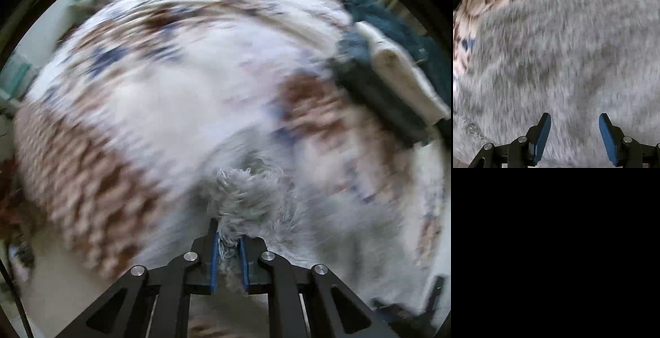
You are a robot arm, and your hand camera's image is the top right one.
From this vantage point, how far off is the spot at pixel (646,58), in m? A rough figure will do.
0.10
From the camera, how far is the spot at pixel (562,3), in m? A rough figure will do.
0.12
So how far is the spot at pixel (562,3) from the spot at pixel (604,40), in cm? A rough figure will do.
7
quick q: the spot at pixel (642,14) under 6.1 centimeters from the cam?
No.
